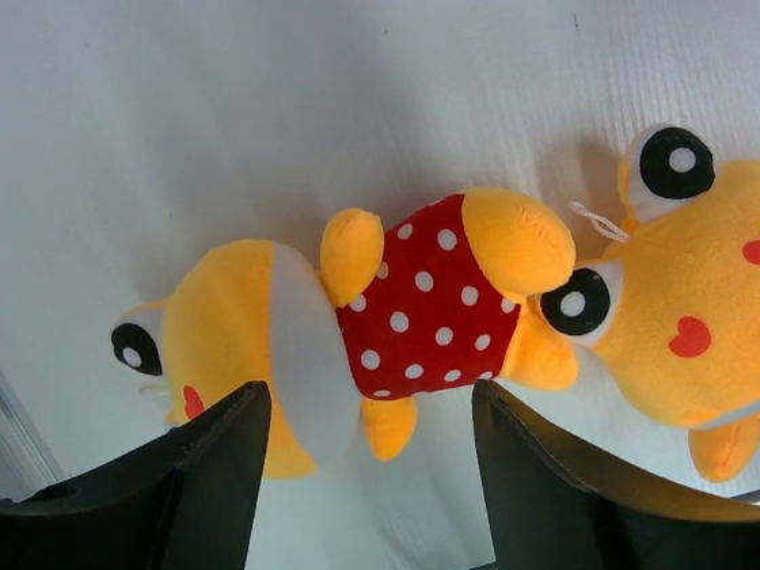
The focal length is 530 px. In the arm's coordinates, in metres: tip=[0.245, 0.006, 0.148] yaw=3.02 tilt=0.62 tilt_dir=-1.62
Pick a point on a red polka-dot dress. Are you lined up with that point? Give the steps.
Red polka-dot dress: pixel (429, 326)
Going straight down, the gripper lands at: (379, 331)
Error right in the picture ~ 0.020 m
Error up in the picture ~ 0.001 m
Picture right, in the arm's axes = (cos(yaw), sin(yaw)) = (cos(3.02), sin(3.02)) = (-0.993, 0.121)
Picture up, in the arm's axes = (-sin(yaw), cos(yaw)) = (-0.121, -0.993)
Move = error right * picture right + error up * picture up = 0.020 * (-0.993, 0.121) + 0.001 * (-0.121, -0.993) = (-0.020, 0.001) m
New position = tip + move = (0.245, 0.006) + (-0.020, 0.001) = (0.225, 0.007) m
Length of the move = sqrt((-0.020)**2 + 0.001**2) = 0.02002 m
Lined up (within 0.02 m)? 0.02002 >= 0.02, so no
